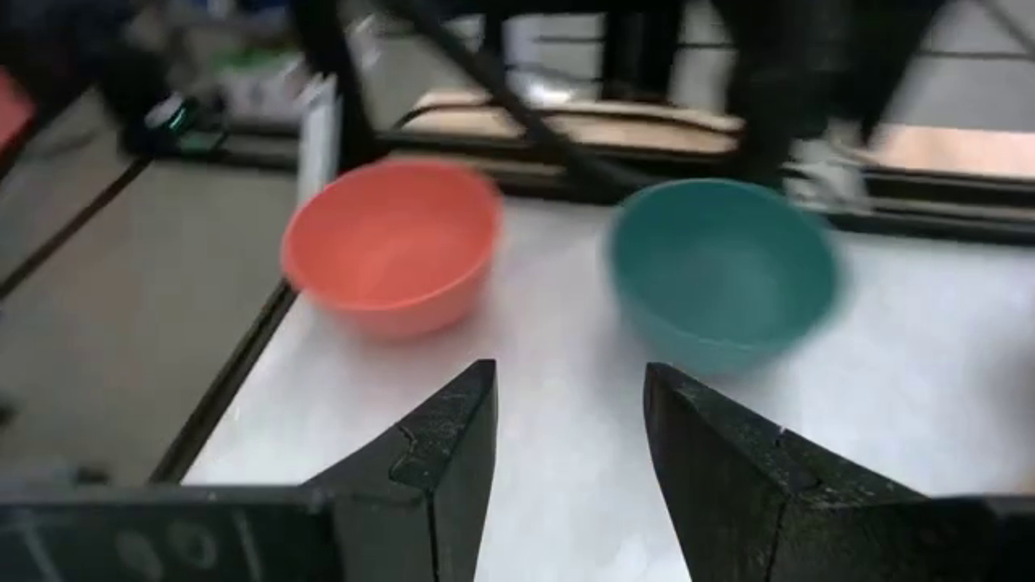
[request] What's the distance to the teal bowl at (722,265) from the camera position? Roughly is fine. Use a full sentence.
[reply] Relative to the camera, the teal bowl at (722,265) sits at a depth of 40 cm.
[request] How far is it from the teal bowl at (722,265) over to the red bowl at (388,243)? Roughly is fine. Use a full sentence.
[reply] The teal bowl at (722,265) and the red bowl at (388,243) sit about 27 cm from each other.
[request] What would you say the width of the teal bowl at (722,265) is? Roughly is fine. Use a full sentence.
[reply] The true width of the teal bowl at (722,265) is 14 cm.
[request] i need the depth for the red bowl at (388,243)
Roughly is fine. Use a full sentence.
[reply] The red bowl at (388,243) is at a depth of 43 cm.
